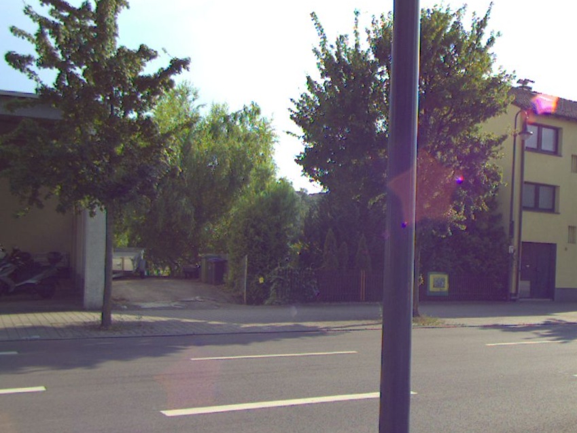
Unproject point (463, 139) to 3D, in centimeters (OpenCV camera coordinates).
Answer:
(480, -202, 1821)

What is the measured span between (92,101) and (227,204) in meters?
14.7

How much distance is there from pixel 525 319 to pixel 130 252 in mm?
14386

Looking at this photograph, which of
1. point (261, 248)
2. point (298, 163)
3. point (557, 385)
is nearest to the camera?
point (557, 385)

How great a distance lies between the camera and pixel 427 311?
59.4 feet

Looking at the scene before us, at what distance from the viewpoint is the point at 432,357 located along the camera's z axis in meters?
10.3

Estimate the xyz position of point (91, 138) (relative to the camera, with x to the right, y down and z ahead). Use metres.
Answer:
(-4.01, -1.53, 14.27)

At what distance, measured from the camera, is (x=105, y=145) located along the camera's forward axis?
14.3 m

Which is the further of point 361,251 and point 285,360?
point 361,251

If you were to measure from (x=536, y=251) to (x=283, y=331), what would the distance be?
15.7m

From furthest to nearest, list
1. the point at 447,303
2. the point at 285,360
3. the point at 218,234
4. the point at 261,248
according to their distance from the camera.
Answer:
the point at 218,234, the point at 261,248, the point at 447,303, the point at 285,360

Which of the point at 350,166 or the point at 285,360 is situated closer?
the point at 285,360

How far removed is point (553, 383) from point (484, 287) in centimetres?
1701

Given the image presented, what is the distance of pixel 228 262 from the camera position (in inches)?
936

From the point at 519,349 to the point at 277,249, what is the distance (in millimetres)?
14278

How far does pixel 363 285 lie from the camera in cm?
2252

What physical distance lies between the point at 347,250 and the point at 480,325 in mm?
11556

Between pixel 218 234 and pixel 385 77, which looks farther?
pixel 218 234

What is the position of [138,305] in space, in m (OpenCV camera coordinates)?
(-3.92, 2.27, 17.85)

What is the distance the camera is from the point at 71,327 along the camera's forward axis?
44.7 feet

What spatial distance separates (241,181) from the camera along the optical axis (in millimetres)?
26899

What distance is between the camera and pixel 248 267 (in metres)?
24.1

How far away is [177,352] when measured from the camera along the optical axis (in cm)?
1064
